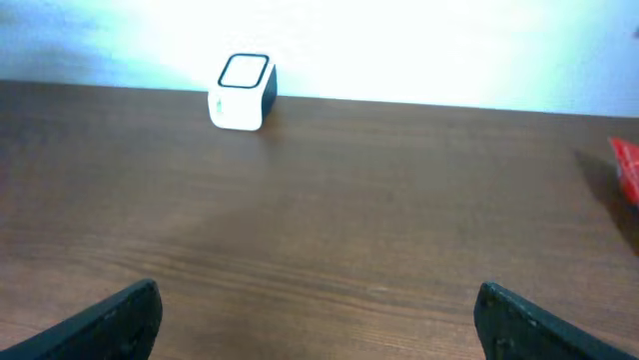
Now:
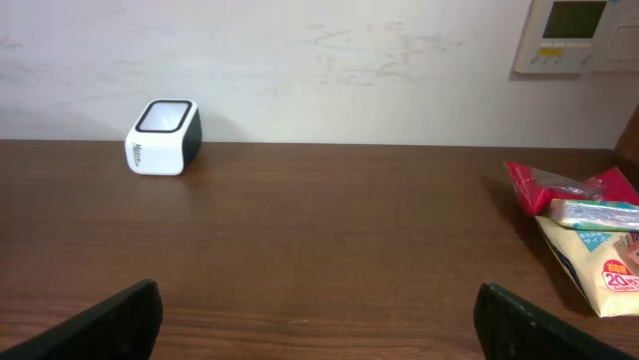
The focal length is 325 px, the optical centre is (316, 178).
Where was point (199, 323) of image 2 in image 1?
[286, 279]
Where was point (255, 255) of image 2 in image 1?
[333, 219]
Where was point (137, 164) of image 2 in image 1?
[219, 118]
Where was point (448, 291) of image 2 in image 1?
[529, 276]
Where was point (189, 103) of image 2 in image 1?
[266, 58]
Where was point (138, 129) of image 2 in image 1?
[219, 84]
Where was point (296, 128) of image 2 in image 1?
[370, 85]
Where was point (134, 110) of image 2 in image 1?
[213, 61]
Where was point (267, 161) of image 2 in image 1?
[340, 120]
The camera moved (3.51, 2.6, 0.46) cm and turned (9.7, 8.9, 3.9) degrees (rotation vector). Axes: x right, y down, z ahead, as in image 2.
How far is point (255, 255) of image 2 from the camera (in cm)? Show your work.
Same point in image 1: (333, 219)
Lens distortion: small
Without the rotation = (333, 219) rotated by (-9.7, -8.9, -3.9) degrees = (287, 277)
Shift in x = 287 - 255 = 32 px
Pixels from centre = 287 - 316 = -29 px
Depth = (focal length * move right - pixels from centre * move ahead) / shift = (325 * 3.51 - (-29) * 0.46) / 32 = (1140.75 - (-13.34)) / 32 = 1154.09 / 32 = 36.1 cm
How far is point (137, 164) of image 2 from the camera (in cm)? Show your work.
Same point in image 1: (219, 118)
Lens distortion: small
Without the rotation = (219, 118) rotated by (-9.7, -8.9, -3.9) degrees = (161, 181)
Shift in x = 161 - 137 = 24 px
Pixels from centre = 161 - 316 = -155 px
Depth = (focal length * move right - pixels from centre * move ahead) / shift = (325 * 3.51 - (-155) * 0.46) / 24 = (1140.75 - (-71.3)) / 24 = 1212.05 / 24 = 50.5 cm
